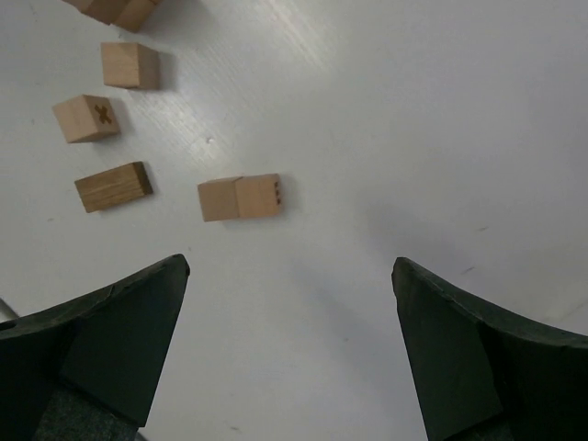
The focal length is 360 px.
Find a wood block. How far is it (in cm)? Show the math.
Position in the image: (123, 184)
Opposite edges: (81, 198), (147, 176)
Size in pixels = sqrt((147 - 81)^2 + (198 - 176)^2) = 70 px
Real size: about 6.1 cm
Depth = focal length * real size / size in pixels = 360 * 6.1 / 70 = 31.4 cm
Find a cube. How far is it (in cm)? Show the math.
Position in the image: (86, 118)
Opposite edges: (78, 96), (93, 139)
Size in pixels = sqrt((93 - 78)^2 + (139 - 96)^2) = 46 px
Real size: about 3.3 cm
Depth = focal length * real size / size in pixels = 360 * 3.3 / 46 = 25.8 cm
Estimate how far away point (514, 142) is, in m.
0.273
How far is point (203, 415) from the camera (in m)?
0.370
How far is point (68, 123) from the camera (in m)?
0.280
